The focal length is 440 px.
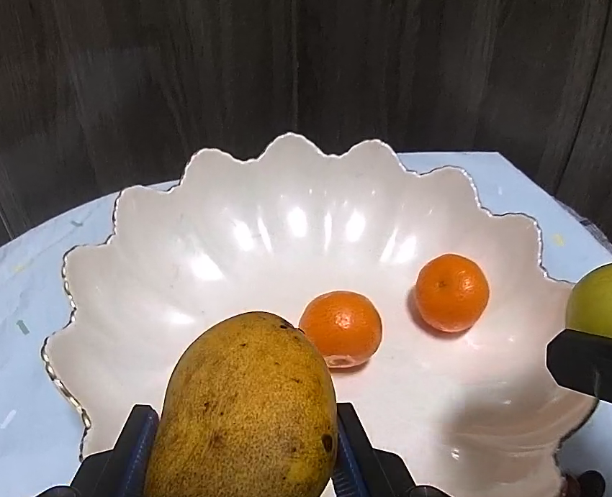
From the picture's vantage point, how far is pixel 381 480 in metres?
0.081

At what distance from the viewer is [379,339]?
22.9 cm

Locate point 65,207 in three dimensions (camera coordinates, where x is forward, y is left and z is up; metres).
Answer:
(0.407, 0.244, 0.048)

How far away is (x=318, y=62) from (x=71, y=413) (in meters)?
0.536

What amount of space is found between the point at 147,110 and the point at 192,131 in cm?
7.5

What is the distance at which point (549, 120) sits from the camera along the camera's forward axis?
423 millimetres

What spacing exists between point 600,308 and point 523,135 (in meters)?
0.398

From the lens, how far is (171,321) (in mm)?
253

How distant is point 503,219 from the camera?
273 mm

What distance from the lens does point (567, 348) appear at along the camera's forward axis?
0.120m

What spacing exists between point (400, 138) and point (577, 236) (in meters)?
0.279

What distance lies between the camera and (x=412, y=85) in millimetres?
514

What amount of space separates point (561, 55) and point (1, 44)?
1.710 ft

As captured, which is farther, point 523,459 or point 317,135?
point 317,135

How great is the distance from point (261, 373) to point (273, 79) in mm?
550

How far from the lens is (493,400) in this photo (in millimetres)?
224

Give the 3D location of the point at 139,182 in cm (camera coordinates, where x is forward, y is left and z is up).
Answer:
(47.5, 18.7, 7.9)

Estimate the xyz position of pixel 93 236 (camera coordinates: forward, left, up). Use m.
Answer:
(0.324, 0.168, 0.012)

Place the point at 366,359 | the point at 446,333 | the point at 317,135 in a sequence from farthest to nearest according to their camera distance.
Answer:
1. the point at 317,135
2. the point at 446,333
3. the point at 366,359

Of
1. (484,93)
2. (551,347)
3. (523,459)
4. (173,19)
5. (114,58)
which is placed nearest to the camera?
(551,347)

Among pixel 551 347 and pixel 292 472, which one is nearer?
pixel 292 472

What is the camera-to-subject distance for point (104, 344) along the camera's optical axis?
0.203m

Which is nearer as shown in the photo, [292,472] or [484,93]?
[292,472]
